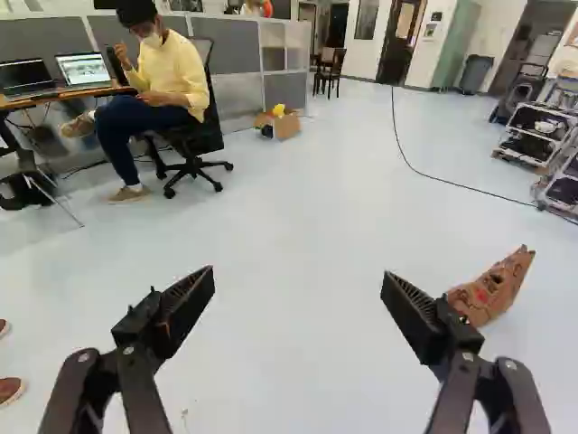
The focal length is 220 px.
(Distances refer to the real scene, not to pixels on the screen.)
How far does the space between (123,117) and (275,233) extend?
1.139 meters

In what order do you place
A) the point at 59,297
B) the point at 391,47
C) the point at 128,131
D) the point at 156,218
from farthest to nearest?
the point at 391,47 > the point at 156,218 > the point at 128,131 > the point at 59,297

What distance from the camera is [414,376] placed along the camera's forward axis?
33.72 inches

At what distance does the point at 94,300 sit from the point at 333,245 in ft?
4.338

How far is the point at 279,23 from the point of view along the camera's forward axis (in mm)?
2509

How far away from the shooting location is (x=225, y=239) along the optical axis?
4.606 feet

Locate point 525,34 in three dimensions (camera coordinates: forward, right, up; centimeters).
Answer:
(466.2, 535.6, 448.2)

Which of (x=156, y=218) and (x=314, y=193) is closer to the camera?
(x=156, y=218)

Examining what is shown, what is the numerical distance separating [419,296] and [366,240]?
136.3 centimetres

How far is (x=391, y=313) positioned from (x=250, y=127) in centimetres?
331.3

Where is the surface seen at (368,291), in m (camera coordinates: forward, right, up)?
(1.155, 0.389, -0.351)

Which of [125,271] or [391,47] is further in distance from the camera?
[391,47]

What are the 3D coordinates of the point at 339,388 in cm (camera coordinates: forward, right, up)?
(82.2, 16.4, -62.5)

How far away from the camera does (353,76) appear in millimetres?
6781

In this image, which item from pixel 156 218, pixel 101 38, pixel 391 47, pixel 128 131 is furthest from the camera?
pixel 391 47

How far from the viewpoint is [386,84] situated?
6334mm

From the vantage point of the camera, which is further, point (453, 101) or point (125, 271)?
point (453, 101)

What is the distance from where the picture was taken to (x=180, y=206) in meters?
1.644

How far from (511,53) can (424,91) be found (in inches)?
80.04

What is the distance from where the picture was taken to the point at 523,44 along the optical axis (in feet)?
15.623

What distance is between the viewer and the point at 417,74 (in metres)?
5.605

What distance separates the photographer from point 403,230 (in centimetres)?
153.3

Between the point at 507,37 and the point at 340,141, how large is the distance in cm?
577.6
